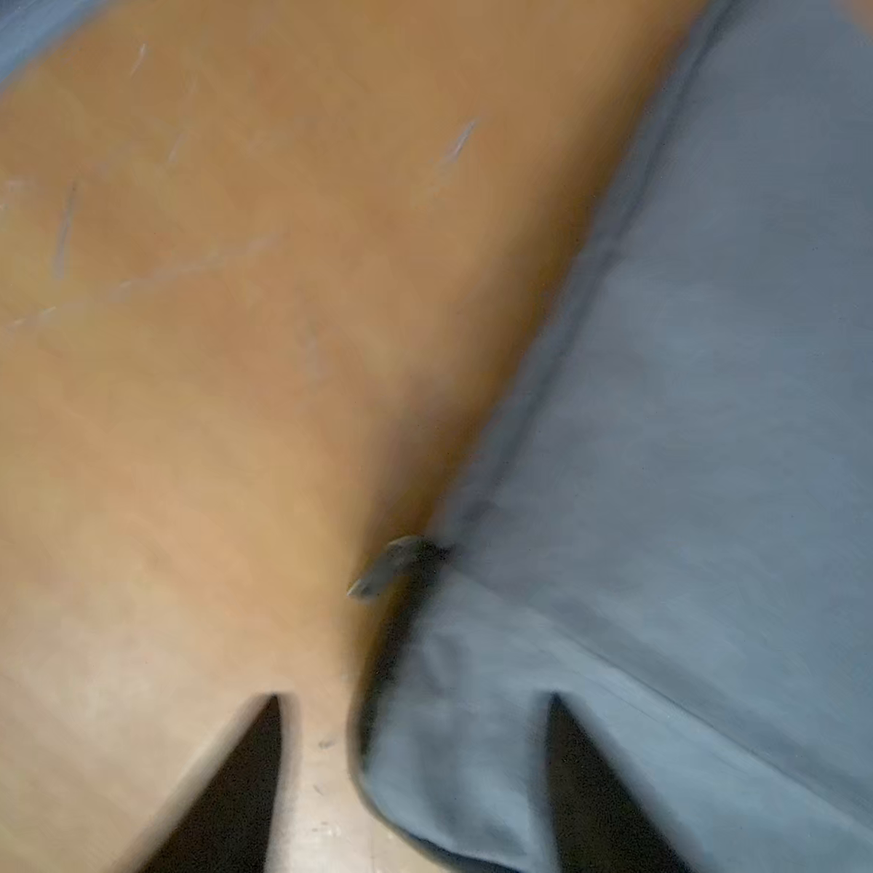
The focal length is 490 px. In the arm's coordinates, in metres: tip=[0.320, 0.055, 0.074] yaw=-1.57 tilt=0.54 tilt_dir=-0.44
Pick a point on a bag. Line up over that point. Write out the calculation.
Bag: pixel (753, 540)
Spot straight below the gripper: (338, 598)
Error right in the image: about 0.135 m
Error up in the image: about 0.017 m
Image right, in the arm's axes = (cos(yaw), sin(yaw)) = (cos(-1.57), sin(-1.57)) = (0.001, -1.000)
Image up, in the arm's axes = (-sin(yaw), cos(yaw)) = (1.000, 0.001)
Move = error right * image right + error up * image up = 0.135 * (0.001, -1.000) + 0.017 * (1.000, 0.001) = (0.017, -0.135) m
Goal = tip + move = (0.320, 0.055) + (0.017, -0.135) = (0.337, -0.080) m
Length of the move = sqrt(0.017^2 + (-0.135)^2) = 0.136 m
Already lined up (within 0.02 m)? 0.136 >= 0.02, so no
